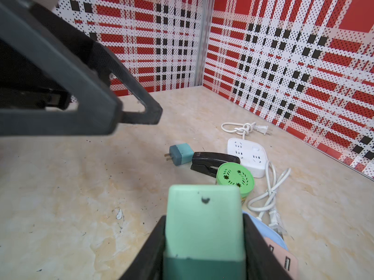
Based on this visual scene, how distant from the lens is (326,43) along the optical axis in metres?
0.420

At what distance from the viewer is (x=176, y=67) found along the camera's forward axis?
0.746 m

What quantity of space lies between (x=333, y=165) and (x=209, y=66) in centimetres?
63.7

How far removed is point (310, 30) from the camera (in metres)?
0.439

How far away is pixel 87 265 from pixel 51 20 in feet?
0.806

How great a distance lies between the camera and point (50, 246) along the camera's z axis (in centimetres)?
22.5

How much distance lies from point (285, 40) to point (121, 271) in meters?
0.692

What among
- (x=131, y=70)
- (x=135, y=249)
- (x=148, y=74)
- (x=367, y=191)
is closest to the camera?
(x=135, y=249)

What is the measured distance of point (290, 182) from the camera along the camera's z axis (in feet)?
1.153

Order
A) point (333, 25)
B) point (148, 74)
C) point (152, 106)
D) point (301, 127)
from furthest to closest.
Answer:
point (148, 74)
point (301, 127)
point (333, 25)
point (152, 106)

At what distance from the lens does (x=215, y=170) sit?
1.107ft

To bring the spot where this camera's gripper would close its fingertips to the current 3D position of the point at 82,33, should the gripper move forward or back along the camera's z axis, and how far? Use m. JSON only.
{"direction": "forward", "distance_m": 0.031}

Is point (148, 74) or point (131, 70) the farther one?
point (148, 74)

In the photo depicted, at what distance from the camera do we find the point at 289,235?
257 millimetres

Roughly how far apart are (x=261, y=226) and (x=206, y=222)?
208mm

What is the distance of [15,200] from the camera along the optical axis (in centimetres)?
26.9

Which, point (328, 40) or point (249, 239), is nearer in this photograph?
point (249, 239)

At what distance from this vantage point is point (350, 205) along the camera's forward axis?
313 millimetres

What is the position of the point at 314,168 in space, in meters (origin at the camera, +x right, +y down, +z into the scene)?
(0.346, 0.072, 0.395)

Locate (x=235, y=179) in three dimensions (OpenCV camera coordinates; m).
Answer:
(0.087, 0.066, 0.277)

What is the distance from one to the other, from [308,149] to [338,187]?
0.457 ft

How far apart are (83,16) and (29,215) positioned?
1.623 feet

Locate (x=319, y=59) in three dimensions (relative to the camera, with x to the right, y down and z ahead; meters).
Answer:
(0.409, -0.235, 0.443)

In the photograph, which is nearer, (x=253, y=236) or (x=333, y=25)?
(x=253, y=236)

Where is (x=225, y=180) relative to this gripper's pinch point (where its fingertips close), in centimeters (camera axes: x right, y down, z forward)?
(6.1, 1.7, 17.7)

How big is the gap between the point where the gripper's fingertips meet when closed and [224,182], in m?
0.184

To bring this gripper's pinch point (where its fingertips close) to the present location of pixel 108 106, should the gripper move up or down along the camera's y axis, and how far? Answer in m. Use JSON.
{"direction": "up", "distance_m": 0.062}
